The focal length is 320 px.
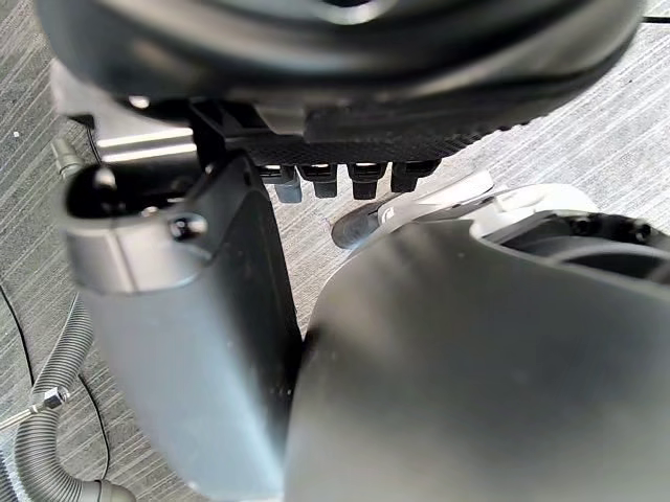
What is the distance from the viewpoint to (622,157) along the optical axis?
0.597 m

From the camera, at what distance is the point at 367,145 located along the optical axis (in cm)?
9.2

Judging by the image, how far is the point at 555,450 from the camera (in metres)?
0.045

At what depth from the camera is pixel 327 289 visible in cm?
9.8

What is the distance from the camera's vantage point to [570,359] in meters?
0.055

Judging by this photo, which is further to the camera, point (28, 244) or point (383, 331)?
point (28, 244)

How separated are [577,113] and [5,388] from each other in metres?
1.458

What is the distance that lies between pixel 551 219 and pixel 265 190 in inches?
5.69

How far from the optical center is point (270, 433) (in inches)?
2.50

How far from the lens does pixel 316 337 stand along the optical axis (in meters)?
0.081

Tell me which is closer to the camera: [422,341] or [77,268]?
[77,268]

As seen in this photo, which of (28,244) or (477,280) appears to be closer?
(477,280)

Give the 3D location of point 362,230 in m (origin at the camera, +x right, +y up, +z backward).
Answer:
(0.043, 0.049, -0.627)

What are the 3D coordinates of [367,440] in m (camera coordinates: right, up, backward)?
(0.005, -0.033, -0.057)

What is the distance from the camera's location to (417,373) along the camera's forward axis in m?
0.062

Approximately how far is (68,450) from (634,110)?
153.0 centimetres

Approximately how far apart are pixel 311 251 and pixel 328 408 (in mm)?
625
